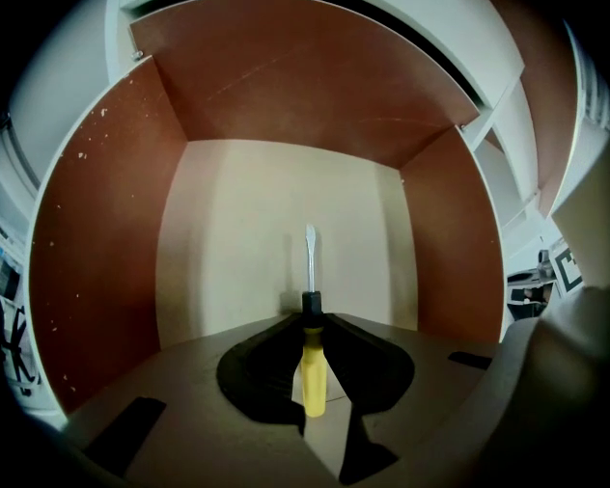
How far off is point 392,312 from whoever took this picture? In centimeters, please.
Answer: About 13.5 cm.
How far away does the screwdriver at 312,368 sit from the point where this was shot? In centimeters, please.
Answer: That's 9.7 cm.
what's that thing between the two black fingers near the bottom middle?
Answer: it's a flathead screwdriver with a yellow and black handle.
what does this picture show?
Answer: it's a fisheye view of a gripper with black fingers holding a screwdriver, pointed into a compartment with reddish-brown walls and a plain beige surface.
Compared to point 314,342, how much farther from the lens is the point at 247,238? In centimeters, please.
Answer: Looks like 2.1 cm.
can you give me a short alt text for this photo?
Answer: a gripper holds a yellow and black screwdriver in front of an open compartment with reddish-brown sides.
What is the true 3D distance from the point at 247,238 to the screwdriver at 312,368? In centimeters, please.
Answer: About 12.0 cm apart.
